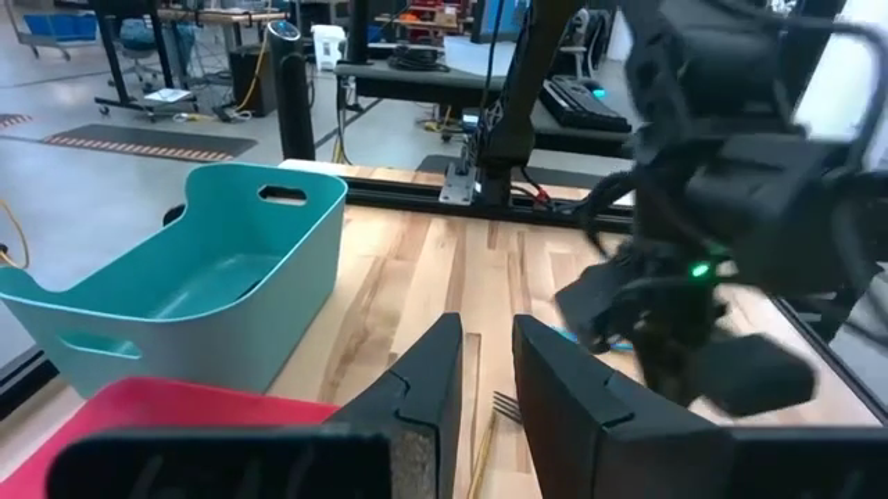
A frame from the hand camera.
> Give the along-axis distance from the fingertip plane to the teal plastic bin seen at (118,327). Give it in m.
~0.147 m
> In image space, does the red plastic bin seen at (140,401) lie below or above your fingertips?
below
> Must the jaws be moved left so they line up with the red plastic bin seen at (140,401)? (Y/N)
Y
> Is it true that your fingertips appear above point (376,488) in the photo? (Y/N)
Y
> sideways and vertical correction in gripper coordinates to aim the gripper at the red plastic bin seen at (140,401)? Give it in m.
0.221 m to the left and 0.143 m down
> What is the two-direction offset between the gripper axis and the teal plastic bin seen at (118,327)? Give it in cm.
21.5 cm to the left and 8.2 cm down
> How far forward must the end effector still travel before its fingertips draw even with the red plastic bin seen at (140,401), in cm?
~15.4 cm
